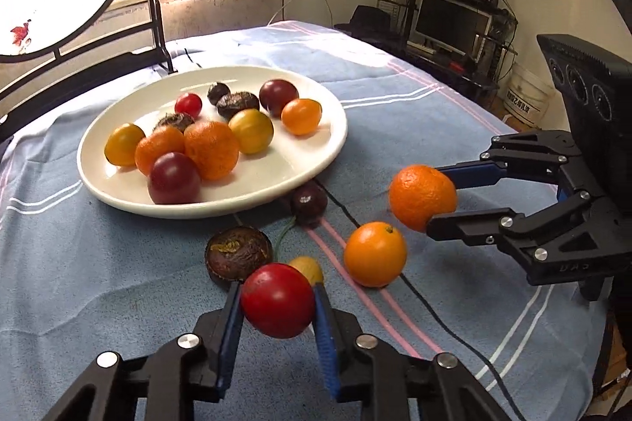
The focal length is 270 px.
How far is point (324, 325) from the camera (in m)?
0.09
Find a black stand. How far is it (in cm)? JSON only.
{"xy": [82, 78], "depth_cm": 29.8}
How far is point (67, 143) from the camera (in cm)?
26.4
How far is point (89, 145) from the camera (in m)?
0.20
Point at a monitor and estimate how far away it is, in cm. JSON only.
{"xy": [452, 28], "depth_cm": 88.6}
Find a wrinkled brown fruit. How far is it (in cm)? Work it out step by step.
Pixel: (239, 254)
Endpoints: (206, 266), (270, 241)
Apparent size = sqrt((270 - 206)^2 + (266 - 241)^2) = 69 px
Real size ≈ 3.9 cm
Depth = focal length * real size / apparent size = 270 * 3.9 / 69 = 15.3 cm
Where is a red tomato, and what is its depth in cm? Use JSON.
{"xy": [278, 300], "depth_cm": 9.8}
